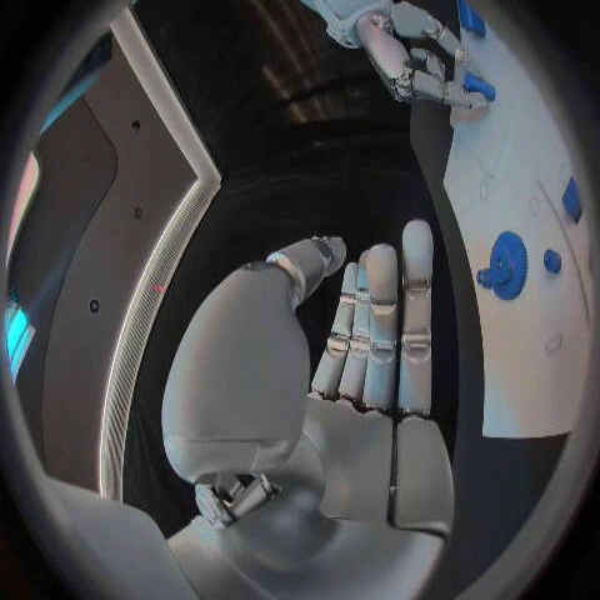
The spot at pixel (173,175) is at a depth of 48.2 inches.
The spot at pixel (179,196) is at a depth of 49.9 inches.
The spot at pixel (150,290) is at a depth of 40.3 inches.
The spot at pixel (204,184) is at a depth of 57.3 inches.
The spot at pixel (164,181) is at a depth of 45.7 inches.
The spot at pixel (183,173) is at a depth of 51.2 inches.
